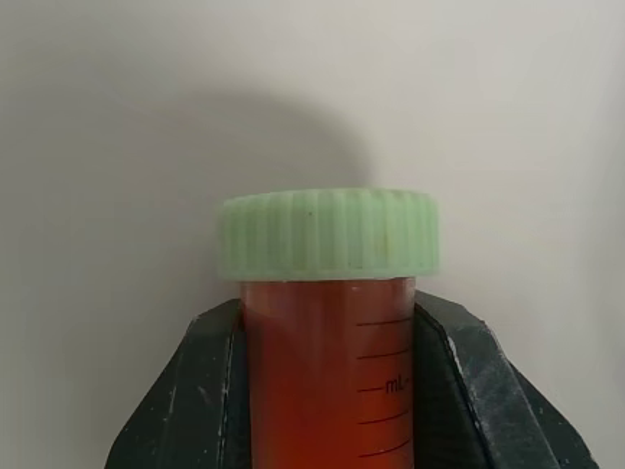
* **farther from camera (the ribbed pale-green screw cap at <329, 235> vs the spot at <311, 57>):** The spot at <311, 57>.
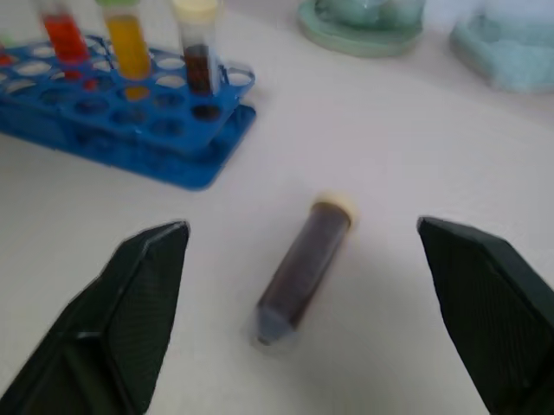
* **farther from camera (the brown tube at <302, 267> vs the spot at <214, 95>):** The spot at <214, 95>.
